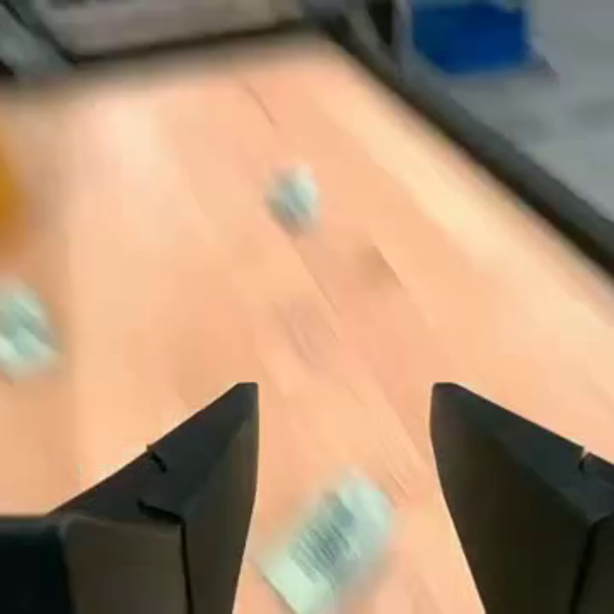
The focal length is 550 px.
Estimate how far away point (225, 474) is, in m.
0.076
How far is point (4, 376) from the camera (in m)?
0.279
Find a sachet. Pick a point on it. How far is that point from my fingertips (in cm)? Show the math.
Where the fingertips would meet: pixel (342, 403), depth ≈ 10.9 cm
Sachet: pixel (330, 538), depth ≈ 21.5 cm
Forward = object depth - fingertip depth = 21.5 - 10.9 = 10.6 cm
Right of the fingertips ≈ 0.5 cm
Down from the fingertips ≈ 7.1 cm
Distance = √(forward² + right² + down²) = √(10.6² + 0.5² + 7.1²) = 12.8 cm
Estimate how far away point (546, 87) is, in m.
2.429
